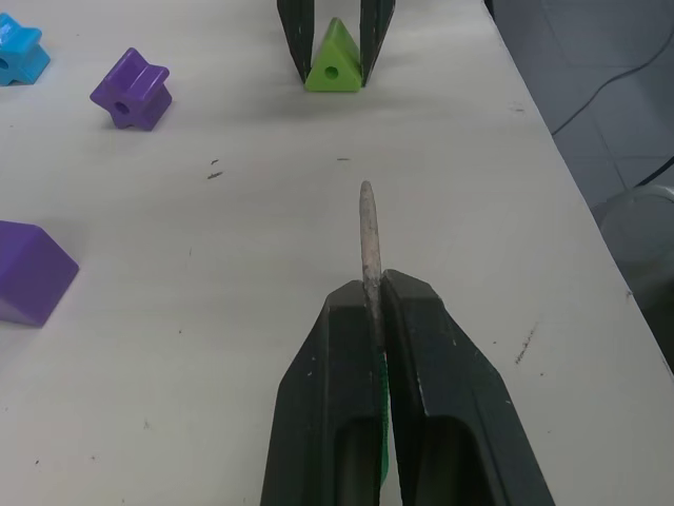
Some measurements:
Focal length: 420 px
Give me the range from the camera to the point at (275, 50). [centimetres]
26.5 centimetres
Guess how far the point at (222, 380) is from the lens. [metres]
0.140 metres
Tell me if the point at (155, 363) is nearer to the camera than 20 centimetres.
yep
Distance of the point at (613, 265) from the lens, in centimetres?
15.4 centimetres
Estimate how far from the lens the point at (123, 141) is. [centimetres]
22.3 centimetres
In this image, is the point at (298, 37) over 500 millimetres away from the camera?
nope
